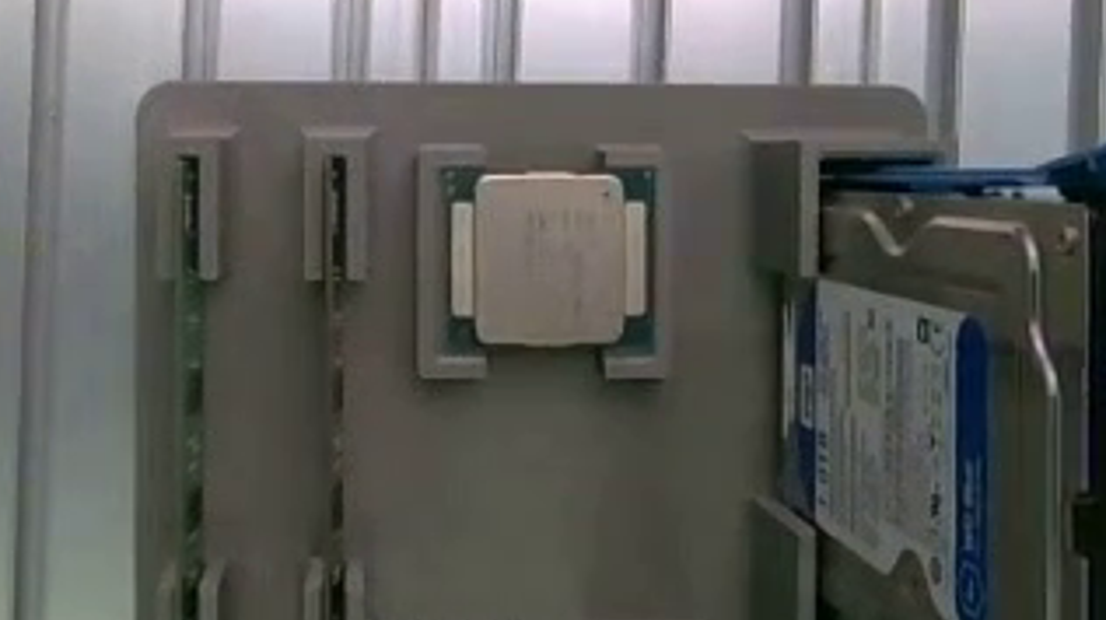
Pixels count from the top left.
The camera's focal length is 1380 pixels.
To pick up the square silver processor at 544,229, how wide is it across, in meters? 0.040 m
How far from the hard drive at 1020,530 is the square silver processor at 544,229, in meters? 0.141 m
